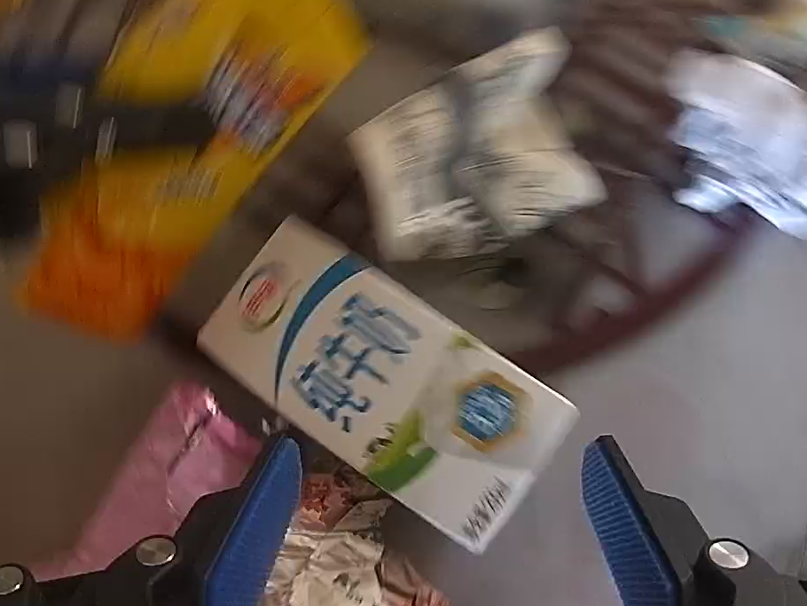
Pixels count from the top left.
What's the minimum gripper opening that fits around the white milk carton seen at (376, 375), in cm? About 5cm
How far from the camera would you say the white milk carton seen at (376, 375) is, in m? About 0.15m
